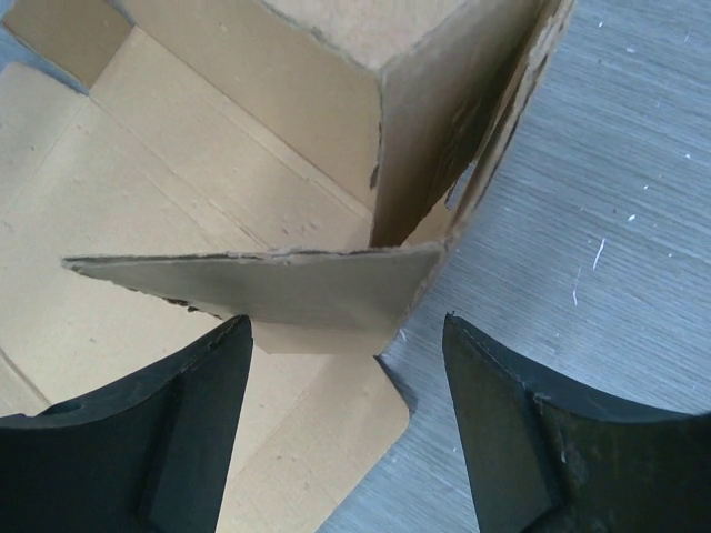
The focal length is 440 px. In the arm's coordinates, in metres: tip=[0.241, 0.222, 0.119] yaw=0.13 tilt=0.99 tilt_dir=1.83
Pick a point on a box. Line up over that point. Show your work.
Box: at (300, 138)
Where the gripper would land: (383, 320)
Error right in the picture: about -0.046 m
Error up in the picture: about 0.106 m
Picture right, in the arm's axes = (cos(yaw), sin(yaw)) = (cos(0.13), sin(0.13)) = (0.992, 0.130)
Picture up, in the arm's axes = (-sin(yaw), cos(yaw)) = (-0.130, 0.992)
Move = error right * picture right + error up * picture up = -0.046 * (0.992, 0.130) + 0.106 * (-0.130, 0.992) = (-0.059, 0.099) m
New position = tip + move = (0.241, 0.222) + (-0.059, 0.099) = (0.182, 0.321) m
Distance to move = sqrt((-0.059)^2 + 0.099^2) = 0.115 m
Lined up before moving (within 0.02 m)? 0.115 >= 0.02, so no
